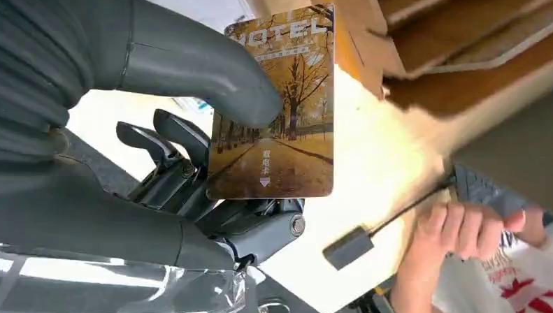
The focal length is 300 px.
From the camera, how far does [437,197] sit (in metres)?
0.467

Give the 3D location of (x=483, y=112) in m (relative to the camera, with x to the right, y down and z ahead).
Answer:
(0.272, -0.058, 0.393)

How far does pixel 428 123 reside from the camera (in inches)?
14.83

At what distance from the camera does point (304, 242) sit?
0.423 m

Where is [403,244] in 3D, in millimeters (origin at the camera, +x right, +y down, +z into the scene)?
(214, 149, 506)

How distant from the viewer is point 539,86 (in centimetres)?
38.3

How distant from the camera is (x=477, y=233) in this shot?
0.386 metres

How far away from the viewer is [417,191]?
0.441 metres

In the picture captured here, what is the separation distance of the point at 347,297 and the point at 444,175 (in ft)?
0.906

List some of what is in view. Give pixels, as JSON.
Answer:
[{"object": "card", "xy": [302, 136]}]

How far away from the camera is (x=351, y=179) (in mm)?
390

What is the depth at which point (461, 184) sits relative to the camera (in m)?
0.417
